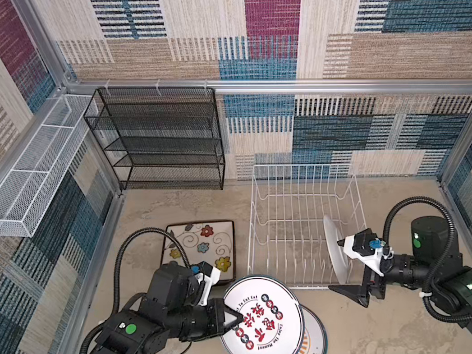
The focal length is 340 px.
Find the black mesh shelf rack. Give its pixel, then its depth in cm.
(153, 138), 111.7 cm
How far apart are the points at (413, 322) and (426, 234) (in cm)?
44.9
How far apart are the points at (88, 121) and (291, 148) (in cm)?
61.5
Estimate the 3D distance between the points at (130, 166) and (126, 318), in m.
0.764
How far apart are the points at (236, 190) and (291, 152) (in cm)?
23.6
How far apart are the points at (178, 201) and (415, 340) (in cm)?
83.6
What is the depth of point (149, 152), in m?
1.157
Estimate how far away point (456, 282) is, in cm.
52.6
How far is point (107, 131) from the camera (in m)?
1.094
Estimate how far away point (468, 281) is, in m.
0.523
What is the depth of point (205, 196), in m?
1.194
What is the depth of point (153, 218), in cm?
113.7
